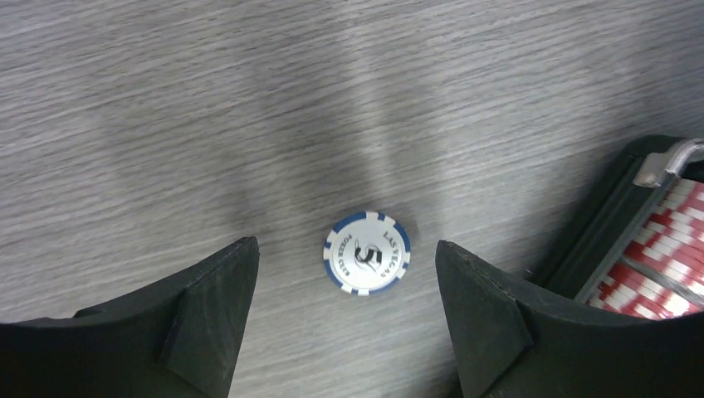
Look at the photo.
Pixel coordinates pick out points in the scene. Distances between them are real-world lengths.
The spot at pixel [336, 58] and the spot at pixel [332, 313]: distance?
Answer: About 115 millimeters, straight-line.
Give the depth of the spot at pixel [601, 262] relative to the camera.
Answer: Its depth is about 144 millimeters.
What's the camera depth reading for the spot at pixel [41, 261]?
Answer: The depth is 152 millimeters.
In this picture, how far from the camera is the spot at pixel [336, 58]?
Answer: 144 millimeters.
